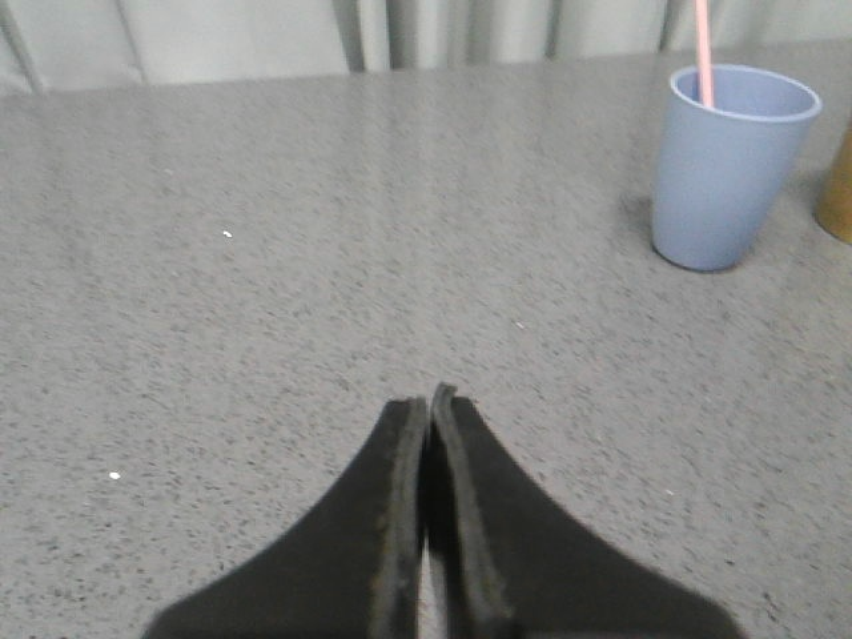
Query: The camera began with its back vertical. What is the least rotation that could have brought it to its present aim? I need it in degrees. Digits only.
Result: 41
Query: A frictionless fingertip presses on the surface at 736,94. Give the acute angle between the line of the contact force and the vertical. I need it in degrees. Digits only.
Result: 84
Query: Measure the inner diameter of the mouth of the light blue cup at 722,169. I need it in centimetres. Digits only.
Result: 7
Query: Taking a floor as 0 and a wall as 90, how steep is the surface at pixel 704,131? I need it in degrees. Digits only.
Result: 84
